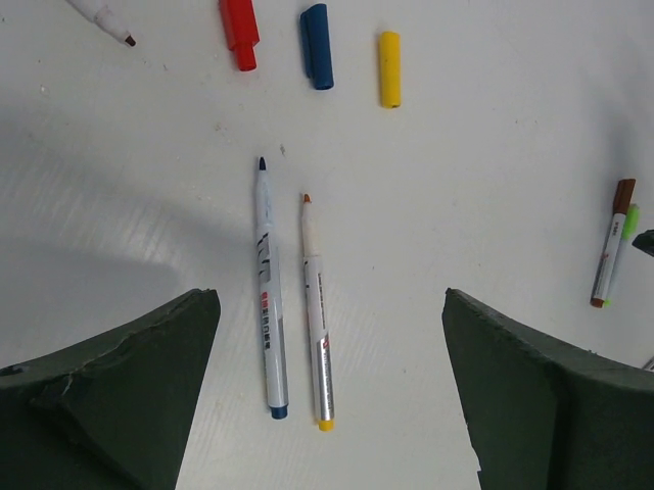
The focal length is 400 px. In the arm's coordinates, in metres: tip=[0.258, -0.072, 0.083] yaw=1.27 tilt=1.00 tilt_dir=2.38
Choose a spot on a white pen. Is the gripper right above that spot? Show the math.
White pen: at (319, 334)
Where the gripper would land: (255, 282)
Gap right in the image ~ 0.034 m
Gap up in the image ~ -0.030 m
Image right, in the arm's axes = (cos(yaw), sin(yaw)) = (cos(1.27), sin(1.27)) = (0.296, 0.955)
Image up, in the arm's axes = (-sin(yaw), cos(yaw)) = (-0.955, 0.296)
Move = gap right * image right + gap up * image up = 0.034 * (0.296, 0.955) + (-0.030) * (-0.955, 0.296) = (0.039, 0.024) m
New position = tip + move = (0.258, -0.072) + (0.039, 0.024) = (0.297, -0.048) m
Length of the move = sqrt(0.039**2 + 0.024**2) = 0.046 m
Lined up (within 0.02 m)? 0.046 >= 0.02, so no
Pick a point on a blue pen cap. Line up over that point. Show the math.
Blue pen cap: at (314, 26)
Where the gripper would land: (255, 282)
Gap right in the image ~ 0.026 m
Gap up in the image ~ 0.132 m
Image right, in the arm's axes = (cos(yaw), sin(yaw)) = (cos(1.27), sin(1.27)) = (0.296, 0.955)
Image up, in the arm's axes = (-sin(yaw), cos(yaw)) = (-0.955, 0.296)
Move = gap right * image right + gap up * image up = 0.026 * (0.296, 0.955) + 0.132 * (-0.955, 0.296) = (-0.118, 0.064) m
New position = tip + move = (0.258, -0.072) + (-0.118, 0.064) = (0.140, -0.008) m
Length of the move = sqrt((-0.118)**2 + 0.064**2) = 0.134 m
Lined up already (within 0.02 m)? 0.134 >= 0.02, so no
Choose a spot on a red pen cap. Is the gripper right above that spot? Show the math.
Red pen cap: at (243, 43)
Where the gripper would land: (255, 282)
Gap right in the image ~ -0.012 m
Gap up in the image ~ 0.113 m
Image right, in the arm's axes = (cos(yaw), sin(yaw)) = (cos(1.27), sin(1.27)) = (0.296, 0.955)
Image up, in the arm's axes = (-sin(yaw), cos(yaw)) = (-0.955, 0.296)
Move = gap right * image right + gap up * image up = -0.012 * (0.296, 0.955) + 0.113 * (-0.955, 0.296) = (-0.111, 0.022) m
New position = tip + move = (0.258, -0.072) + (-0.111, 0.022) = (0.147, -0.050) m
Length of the move = sqrt((-0.111)**2 + 0.022**2) = 0.113 m
Lined up (within 0.02 m)? 0.113 >= 0.02, so no
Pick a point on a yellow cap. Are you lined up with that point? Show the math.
Yellow cap: at (389, 40)
Where the gripper would land: (255, 282)
Gap right in the image ~ 0.077 m
Gap up in the image ~ 0.138 m
Image right, in the arm's axes = (cos(yaw), sin(yaw)) = (cos(1.27), sin(1.27)) = (0.296, 0.955)
Image up, in the arm's axes = (-sin(yaw), cos(yaw)) = (-0.955, 0.296)
Move = gap right * image right + gap up * image up = 0.077 * (0.296, 0.955) + 0.138 * (-0.955, 0.296) = (-0.109, 0.114) m
New position = tip + move = (0.258, -0.072) + (-0.109, 0.114) = (0.149, 0.042) m
Length of the move = sqrt((-0.109)**2 + 0.114**2) = 0.158 m
Lined up (within 0.02 m)? 0.158 >= 0.02, so no
